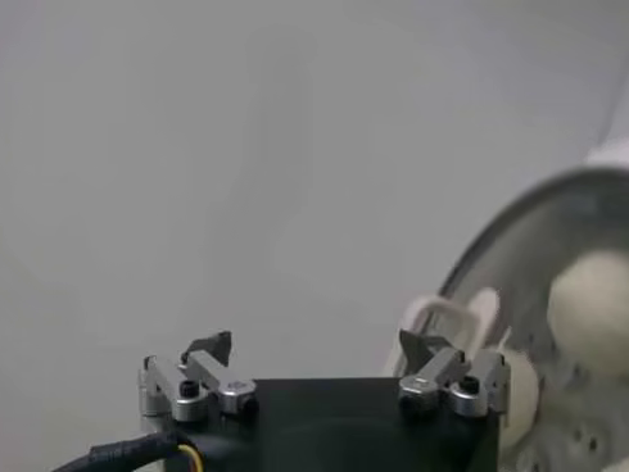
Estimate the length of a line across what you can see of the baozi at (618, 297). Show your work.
Real size ~ 7.8 cm
Opposite edges: (603, 375), (627, 252)
Apparent size = sqrt((627 - 603)**2 + (375 - 252)**2) = 125 px
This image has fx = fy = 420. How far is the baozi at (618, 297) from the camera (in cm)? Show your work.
Distance = focal length * real size / apparent size = 420 * 7.8 / 125 = 26.2 cm
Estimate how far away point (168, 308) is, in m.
0.573
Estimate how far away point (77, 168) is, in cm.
56.0
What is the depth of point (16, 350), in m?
0.560
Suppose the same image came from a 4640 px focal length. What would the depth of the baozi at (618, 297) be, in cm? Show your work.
Distance = focal length * real size / apparent size = 4640 * 7.8 / 125 = 289.5 cm
